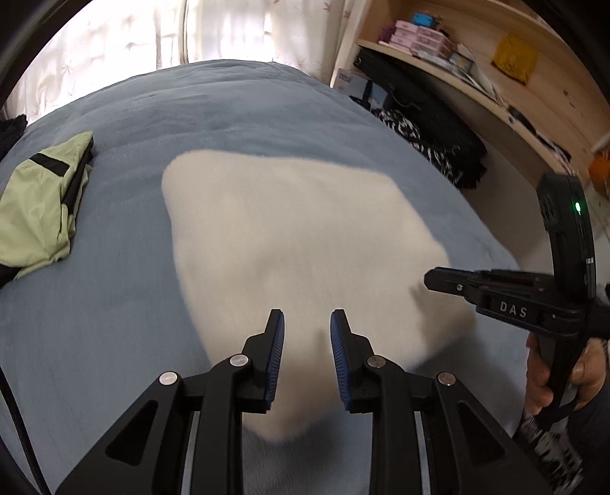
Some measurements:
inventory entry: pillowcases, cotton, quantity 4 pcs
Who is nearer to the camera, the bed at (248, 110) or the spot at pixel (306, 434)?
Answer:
spot at pixel (306, 434)
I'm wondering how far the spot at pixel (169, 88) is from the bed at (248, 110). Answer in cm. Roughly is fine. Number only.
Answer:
37
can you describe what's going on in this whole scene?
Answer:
a camera looks down past two black gripper jaws at a bed with a blue-grey cover, where a big soft-edged white shape lies in the middle. there's a green and black fabric item on the left, and a wooden shelf with pink boxes and other bits at the upper right. on the right a hand holds another black device marked das, and light comes through pale curtains at the back.
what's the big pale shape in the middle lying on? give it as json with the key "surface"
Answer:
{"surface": "bed with a blue-grey cover"}
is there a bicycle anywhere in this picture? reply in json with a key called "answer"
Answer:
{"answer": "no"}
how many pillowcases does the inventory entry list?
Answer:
4 pcs
